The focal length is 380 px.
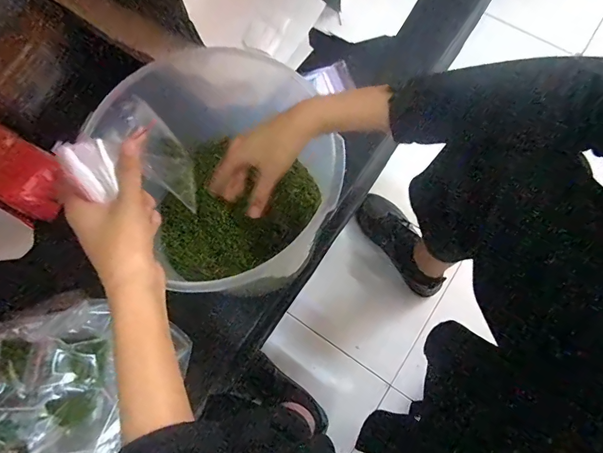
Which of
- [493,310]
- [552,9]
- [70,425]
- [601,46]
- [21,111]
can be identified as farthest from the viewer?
[601,46]

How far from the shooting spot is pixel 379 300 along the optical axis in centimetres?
77.4

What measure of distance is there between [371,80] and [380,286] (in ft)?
1.413

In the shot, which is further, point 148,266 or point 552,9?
point 552,9

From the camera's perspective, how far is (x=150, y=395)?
9.32 inches

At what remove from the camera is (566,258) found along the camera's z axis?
0.346m

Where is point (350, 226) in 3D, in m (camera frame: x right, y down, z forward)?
(0.106, 0.000, 0.809)

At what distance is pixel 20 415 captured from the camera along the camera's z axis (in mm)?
495

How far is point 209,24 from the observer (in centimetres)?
88.4

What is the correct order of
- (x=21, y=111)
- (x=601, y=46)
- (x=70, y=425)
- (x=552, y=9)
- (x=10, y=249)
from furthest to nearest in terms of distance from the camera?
(x=601, y=46) → (x=552, y=9) → (x=21, y=111) → (x=10, y=249) → (x=70, y=425)

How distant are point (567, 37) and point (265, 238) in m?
1.076

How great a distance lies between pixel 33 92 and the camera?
2.447 feet

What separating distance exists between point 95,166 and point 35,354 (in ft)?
1.173

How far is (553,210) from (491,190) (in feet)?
0.177

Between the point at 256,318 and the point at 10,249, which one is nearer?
the point at 256,318

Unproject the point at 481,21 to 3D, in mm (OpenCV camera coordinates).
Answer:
(473, -537, 991)

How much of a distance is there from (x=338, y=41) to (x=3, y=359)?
769 mm

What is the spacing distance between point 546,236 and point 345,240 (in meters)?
0.472

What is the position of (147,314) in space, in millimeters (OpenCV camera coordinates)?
(-105, 60, 259)

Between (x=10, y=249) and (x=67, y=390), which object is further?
(x=10, y=249)

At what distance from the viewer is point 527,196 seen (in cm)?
34.2

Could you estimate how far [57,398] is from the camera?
0.505 meters

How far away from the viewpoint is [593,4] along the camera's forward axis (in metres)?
1.000
